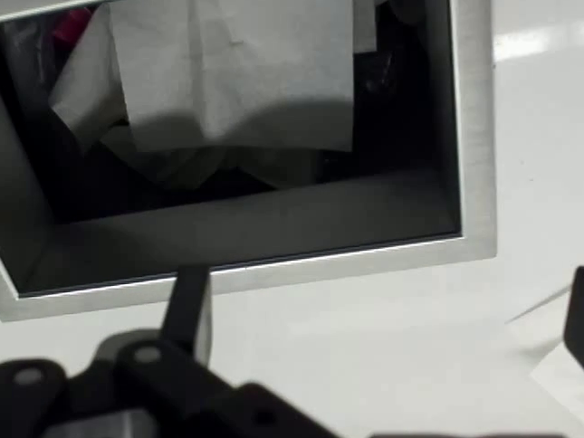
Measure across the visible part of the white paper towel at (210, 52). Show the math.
Real span ≈ 14.8 cm
Edge pixels: (116, 53), (352, 52)
Span in the image = √((352 - 116)² + (53 - 52)²) = 236 px
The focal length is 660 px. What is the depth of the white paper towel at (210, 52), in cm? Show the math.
Distance = focal length × real span / span in the image = 660 × 14.8 / 236 = 41.4 cm
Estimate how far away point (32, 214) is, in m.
0.420
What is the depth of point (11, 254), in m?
0.389
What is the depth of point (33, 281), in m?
0.400
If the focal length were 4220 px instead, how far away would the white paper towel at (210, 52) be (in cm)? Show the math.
Distance = focal length × real span / span in the image = 4220 × 14.8 / 236 = 264.6 cm
